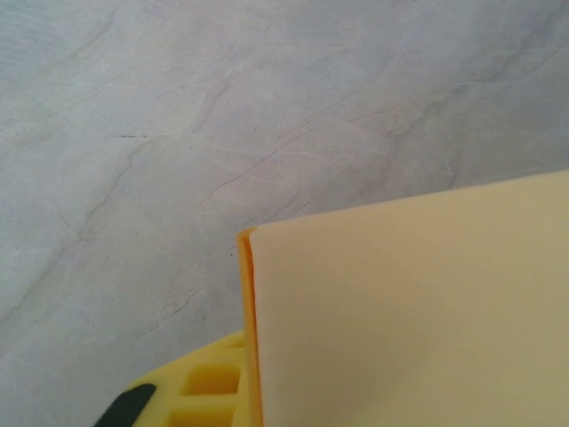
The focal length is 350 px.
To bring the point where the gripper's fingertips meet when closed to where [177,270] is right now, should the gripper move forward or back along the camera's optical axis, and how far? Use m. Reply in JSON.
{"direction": "forward", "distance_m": 0.074}

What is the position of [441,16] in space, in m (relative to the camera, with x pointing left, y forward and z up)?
(-0.102, 0.218, 0.125)

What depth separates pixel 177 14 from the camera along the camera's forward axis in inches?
10.38

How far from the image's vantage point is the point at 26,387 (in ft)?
0.50

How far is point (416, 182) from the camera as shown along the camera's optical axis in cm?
16.8

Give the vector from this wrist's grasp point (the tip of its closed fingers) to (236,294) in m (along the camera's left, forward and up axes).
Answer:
(0.020, 0.064, -0.001)

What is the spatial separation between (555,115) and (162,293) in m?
0.21

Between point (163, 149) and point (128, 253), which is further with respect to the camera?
point (163, 149)

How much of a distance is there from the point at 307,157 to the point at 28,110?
0.20m

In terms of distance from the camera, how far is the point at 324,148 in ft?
0.61

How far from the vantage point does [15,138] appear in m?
0.23

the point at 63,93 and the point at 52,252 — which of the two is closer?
the point at 52,252

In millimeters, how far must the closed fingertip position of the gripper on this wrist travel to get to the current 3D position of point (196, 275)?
82

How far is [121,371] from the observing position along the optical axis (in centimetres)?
14.9

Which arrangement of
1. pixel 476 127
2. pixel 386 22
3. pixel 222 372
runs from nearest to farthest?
1. pixel 222 372
2. pixel 476 127
3. pixel 386 22

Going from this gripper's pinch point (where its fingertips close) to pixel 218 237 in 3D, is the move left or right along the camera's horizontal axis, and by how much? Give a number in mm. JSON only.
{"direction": "left", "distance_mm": 31}

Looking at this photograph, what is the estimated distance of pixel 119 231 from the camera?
0.597 feet

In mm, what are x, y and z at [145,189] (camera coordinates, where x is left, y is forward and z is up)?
(74, 192, 14)

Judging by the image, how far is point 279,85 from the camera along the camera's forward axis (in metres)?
0.21

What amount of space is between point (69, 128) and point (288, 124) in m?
0.14

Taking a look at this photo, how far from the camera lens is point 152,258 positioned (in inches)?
6.77

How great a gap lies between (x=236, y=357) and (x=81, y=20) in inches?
12.51

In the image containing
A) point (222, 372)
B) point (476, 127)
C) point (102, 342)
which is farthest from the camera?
point (476, 127)

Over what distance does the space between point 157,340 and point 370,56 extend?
0.20 meters

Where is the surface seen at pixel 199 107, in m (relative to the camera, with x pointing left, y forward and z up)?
(0.049, 0.215, 0.066)

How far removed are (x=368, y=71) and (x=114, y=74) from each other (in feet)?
0.57

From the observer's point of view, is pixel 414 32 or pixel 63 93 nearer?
pixel 414 32
